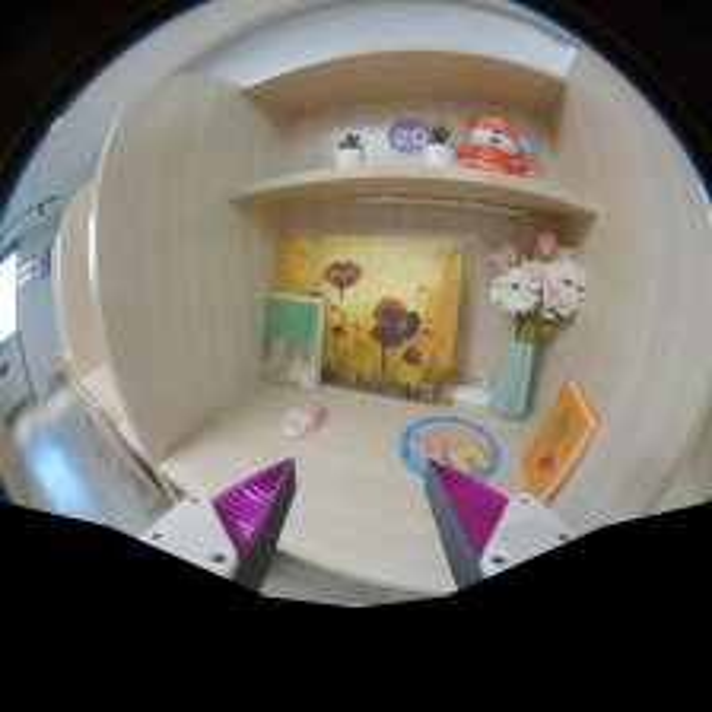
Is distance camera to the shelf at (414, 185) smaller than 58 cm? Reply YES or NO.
YES
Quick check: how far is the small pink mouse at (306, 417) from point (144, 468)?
roughly 113.3 cm
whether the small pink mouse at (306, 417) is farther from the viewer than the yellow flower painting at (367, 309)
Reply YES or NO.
NO
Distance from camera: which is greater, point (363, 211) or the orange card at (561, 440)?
point (363, 211)
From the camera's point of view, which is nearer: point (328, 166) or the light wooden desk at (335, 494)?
the light wooden desk at (335, 494)
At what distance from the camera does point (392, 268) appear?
roughly 63.5 cm
